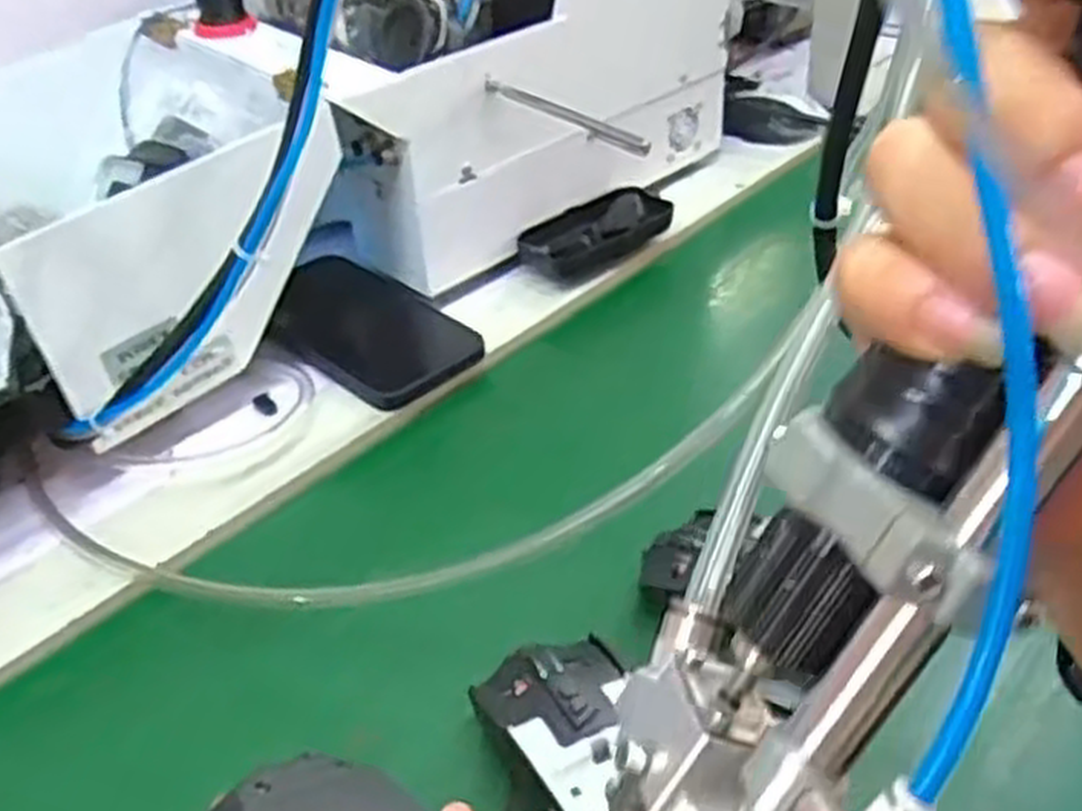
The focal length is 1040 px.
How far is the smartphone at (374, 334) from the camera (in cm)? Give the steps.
Edge pixels: (296, 268), (463, 375)
Real span across the line of sight ≈ 12.1 cm
Apparent span = √((463 - 296)² + (375 - 268)²) = 198 px
Depth = focal length · real span / apparent span = 1040 · 12.1 / 198 = 63.6 cm
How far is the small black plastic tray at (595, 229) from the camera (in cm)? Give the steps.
Edge pixels: (528, 267), (668, 200)
Real span across the line of sight ≈ 10.7 cm
Apparent span = √((668 - 528)² + (267 - 200)²) = 155 px
Depth = focal length · real span / apparent span = 1040 · 10.7 / 155 = 71.8 cm
